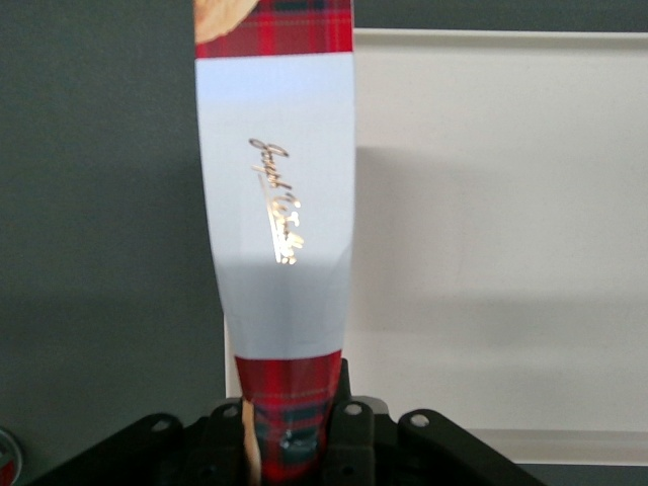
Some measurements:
**Does the camera see the surface at (601, 351) from a shorter distance than the surface at (313, 228)?
1. No
2. Yes**
1

**How far does the surface at (388, 389) lie from the point of view of this shot?
1. 0.38 metres
2. 0.55 metres
3. 0.26 metres
4. 0.18 metres**
3

**How far does the surface at (441, 91) lie from the point of view of this shot?
1. 0.52 metres
2. 0.24 metres**
2

